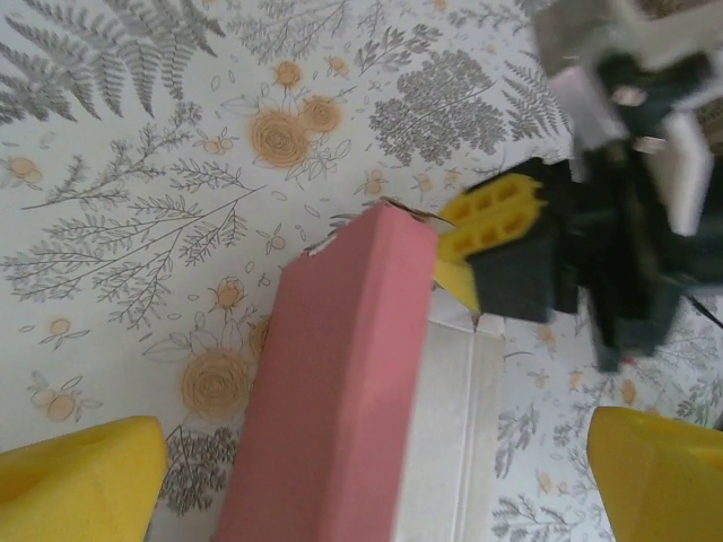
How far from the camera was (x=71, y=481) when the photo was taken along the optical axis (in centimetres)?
6.8

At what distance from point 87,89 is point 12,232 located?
0.325 feet

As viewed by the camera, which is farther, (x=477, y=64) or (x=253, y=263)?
(x=477, y=64)

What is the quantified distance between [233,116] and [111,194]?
0.318ft

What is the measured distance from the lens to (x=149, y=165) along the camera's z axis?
27.5cm

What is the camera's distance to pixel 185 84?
0.297 meters

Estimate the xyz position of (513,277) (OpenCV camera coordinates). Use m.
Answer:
(0.062, 0.002, 0.184)

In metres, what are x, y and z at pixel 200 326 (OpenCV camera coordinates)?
(-0.100, 0.033, 0.265)

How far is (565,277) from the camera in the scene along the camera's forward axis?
0.610 ft

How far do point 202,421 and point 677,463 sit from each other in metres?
0.241

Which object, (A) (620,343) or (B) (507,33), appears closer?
(A) (620,343)

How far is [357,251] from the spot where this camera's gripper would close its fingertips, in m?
0.099

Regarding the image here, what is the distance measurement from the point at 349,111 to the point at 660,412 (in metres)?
0.393

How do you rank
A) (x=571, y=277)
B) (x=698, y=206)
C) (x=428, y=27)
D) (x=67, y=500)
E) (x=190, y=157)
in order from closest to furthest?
(x=67, y=500) → (x=698, y=206) → (x=571, y=277) → (x=190, y=157) → (x=428, y=27)

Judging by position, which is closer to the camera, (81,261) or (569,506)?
(81,261)

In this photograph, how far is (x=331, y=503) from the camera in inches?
5.35

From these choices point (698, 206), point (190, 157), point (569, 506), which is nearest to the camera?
point (698, 206)

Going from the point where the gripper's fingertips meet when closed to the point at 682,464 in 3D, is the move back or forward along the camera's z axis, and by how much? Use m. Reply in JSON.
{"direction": "back", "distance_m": 0.027}

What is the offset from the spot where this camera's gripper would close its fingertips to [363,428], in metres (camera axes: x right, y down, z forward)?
(-0.003, 0.018, 0.052)

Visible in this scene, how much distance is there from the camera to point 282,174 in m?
0.311

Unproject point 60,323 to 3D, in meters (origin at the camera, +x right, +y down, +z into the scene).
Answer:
(-0.166, 0.028, 0.237)

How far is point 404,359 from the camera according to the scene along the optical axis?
162mm

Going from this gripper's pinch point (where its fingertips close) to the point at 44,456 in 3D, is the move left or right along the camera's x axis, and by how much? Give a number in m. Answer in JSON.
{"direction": "left", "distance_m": 0.057}

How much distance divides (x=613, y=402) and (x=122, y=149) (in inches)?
17.13

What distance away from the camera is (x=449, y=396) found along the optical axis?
0.322 m

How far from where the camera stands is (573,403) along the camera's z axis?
0.369 meters

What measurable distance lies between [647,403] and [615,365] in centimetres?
28.6
